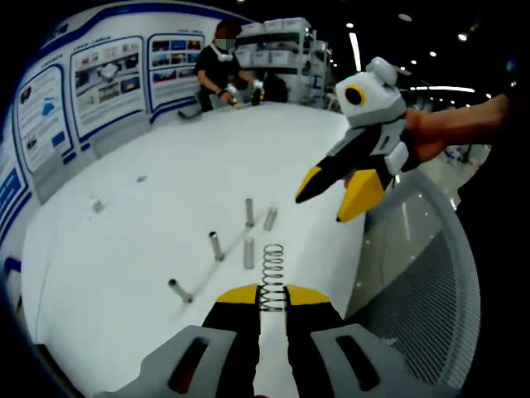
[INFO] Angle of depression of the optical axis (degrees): 39°
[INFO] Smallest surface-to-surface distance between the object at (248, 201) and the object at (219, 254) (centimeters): 7 cm
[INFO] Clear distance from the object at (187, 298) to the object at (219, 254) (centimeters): 7 cm
